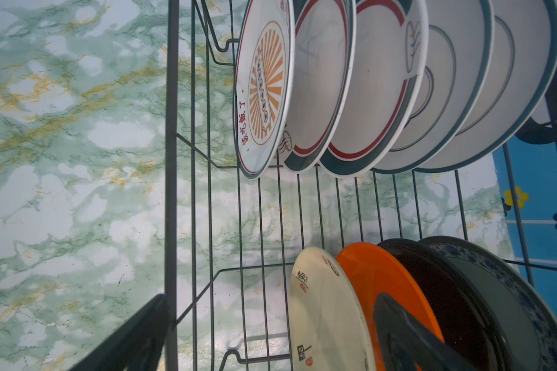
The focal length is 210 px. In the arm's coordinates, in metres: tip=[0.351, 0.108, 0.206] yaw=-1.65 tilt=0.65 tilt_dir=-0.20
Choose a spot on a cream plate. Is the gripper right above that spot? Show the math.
Cream plate: pixel (391, 21)
Going straight down, the gripper lands at: (253, 254)
Gap right in the picture ≈ 0.084 m
Gap up in the picture ≈ 0.162 m
Picture right, in the arm's axes = (cos(yaw), sin(yaw)) = (cos(-1.65), sin(-1.65)) = (-0.079, -0.997)
Picture up, in the arm's axes = (-sin(yaw), cos(yaw)) = (0.997, -0.079)
Move = gap right * picture right + gap up * picture up = 0.084 * (-0.079, -0.997) + 0.162 * (0.997, -0.079) = (0.155, -0.097) m
Target = tip + move = (0.351, 0.108) + (0.155, -0.097) = (0.506, 0.011) m
Distance to move = sqrt(0.155^2 + (-0.097)^2) = 0.183 m
Lined up (within 0.02 m)? 0.183 >= 0.02, so no
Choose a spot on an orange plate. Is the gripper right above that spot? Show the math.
Orange plate: pixel (377, 274)
Going straight down, the gripper lands at: (253, 254)
Gap right in the picture ≈ 0.117 m
Gap up in the picture ≈ -0.008 m
Picture right, in the arm's axes = (cos(yaw), sin(yaw)) = (cos(-1.65), sin(-1.65)) = (-0.079, -0.997)
Picture up, in the arm's axes = (-sin(yaw), cos(yaw)) = (0.997, -0.079)
Move = gap right * picture right + gap up * picture up = 0.117 * (-0.079, -0.997) + (-0.008) * (0.997, -0.079) = (-0.017, -0.116) m
Target = tip + move = (0.351, 0.108) + (-0.017, -0.116) = (0.334, -0.008) m
Distance to move = sqrt((-0.017)^2 + (-0.116)^2) = 0.117 m
Lined up (within 0.02 m)? 0.117 >= 0.02, so no
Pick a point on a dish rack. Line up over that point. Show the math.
Dish rack: pixel (200, 162)
Going straight down, the gripper lands at: (253, 254)
Gap right in the picture ≈ -0.076 m
Gap up in the picture ≈ 0.115 m
Picture right, in the arm's axes = (cos(yaw), sin(yaw)) = (cos(-1.65), sin(-1.65)) = (-0.079, -0.997)
Picture up, in the arm's axes = (-sin(yaw), cos(yaw)) = (0.997, -0.079)
Move = gap right * picture right + gap up * picture up = -0.076 * (-0.079, -0.997) + 0.115 * (0.997, -0.079) = (0.121, 0.067) m
Target = tip + move = (0.351, 0.108) + (0.121, 0.067) = (0.472, 0.175) m
Distance to move = sqrt(0.121^2 + 0.067^2) = 0.138 m
Already lined up (within 0.02 m)? 0.138 >= 0.02, so no
